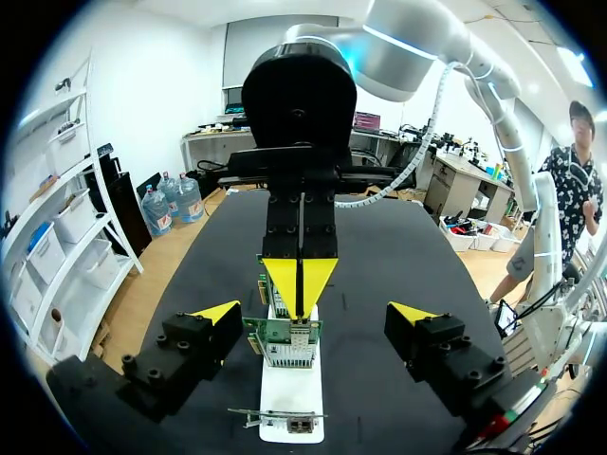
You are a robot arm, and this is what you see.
The distance from the camera to the spot at pixel (208,75) is 203 cm.
The distance between the lens and the spot at pixel (323,260) is 12 cm.
The depth at the spot at pixel (166,176) is 162 cm.
